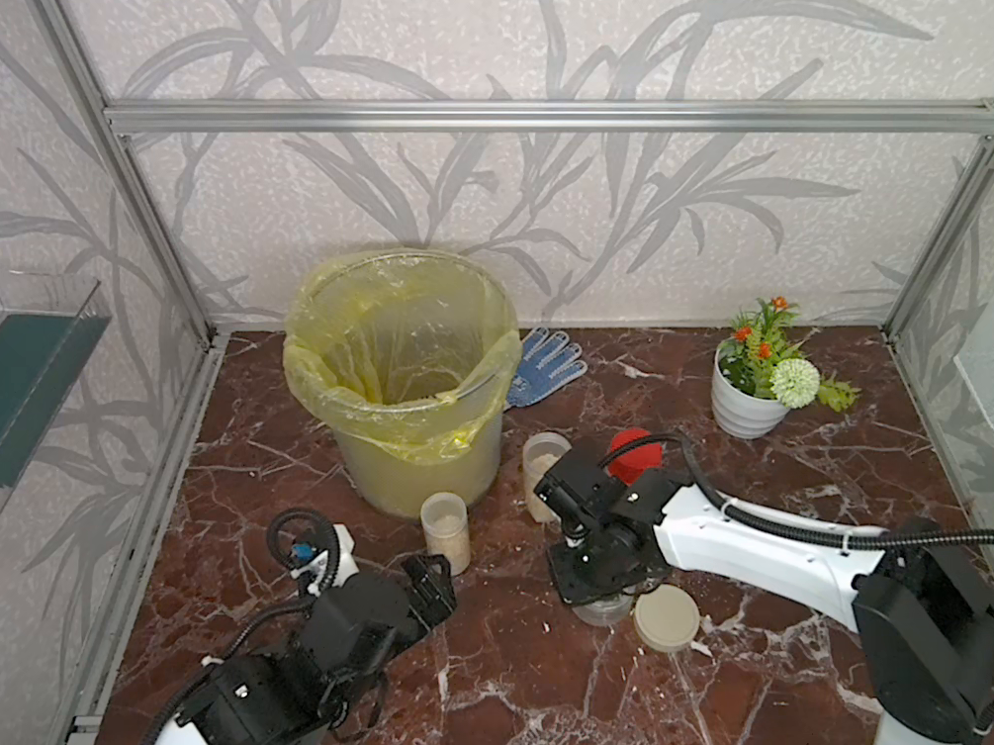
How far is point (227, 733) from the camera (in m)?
0.517
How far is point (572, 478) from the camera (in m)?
0.711
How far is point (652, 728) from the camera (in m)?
0.833
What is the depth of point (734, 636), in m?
0.901
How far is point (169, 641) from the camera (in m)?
0.895
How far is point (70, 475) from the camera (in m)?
0.924
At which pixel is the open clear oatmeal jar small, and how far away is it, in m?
(446, 512), 0.883 m
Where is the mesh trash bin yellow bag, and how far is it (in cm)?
(410, 362), 103.5 cm
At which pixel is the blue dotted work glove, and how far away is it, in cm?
(550, 361), 118.5 cm
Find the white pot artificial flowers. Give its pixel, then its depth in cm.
(758, 371), 98.3 cm
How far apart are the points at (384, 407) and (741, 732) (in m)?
0.545
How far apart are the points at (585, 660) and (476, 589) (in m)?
0.164
